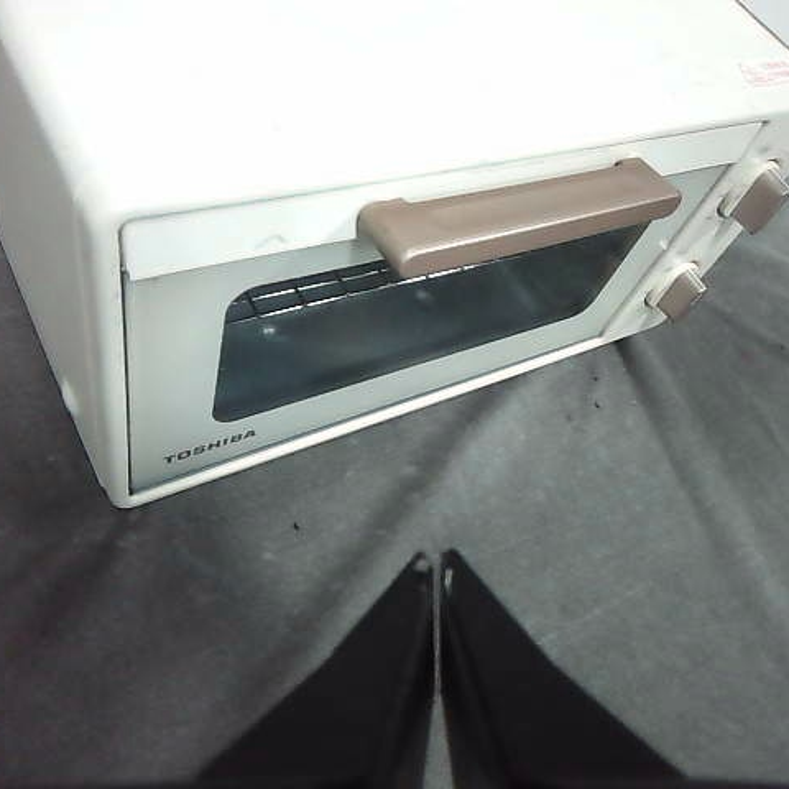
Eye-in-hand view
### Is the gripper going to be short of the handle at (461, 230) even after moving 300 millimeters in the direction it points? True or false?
false

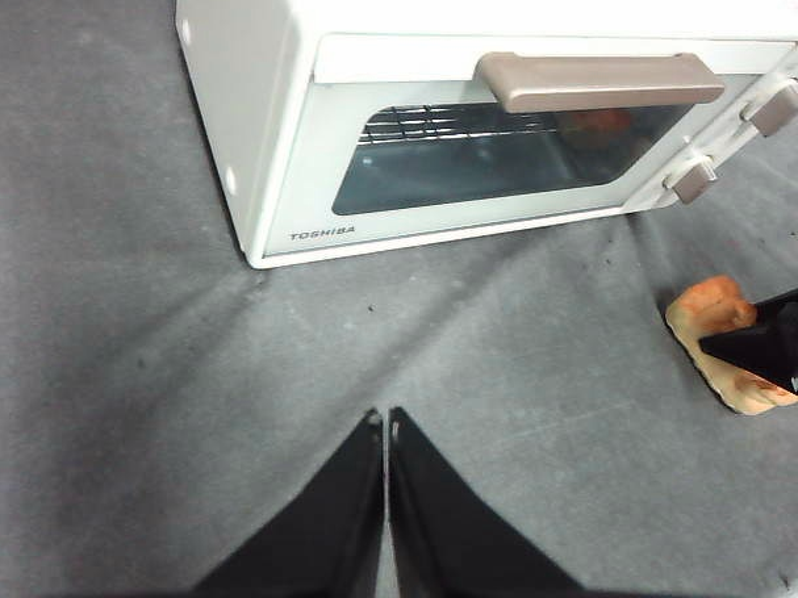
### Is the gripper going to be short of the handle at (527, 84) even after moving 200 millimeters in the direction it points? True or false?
false

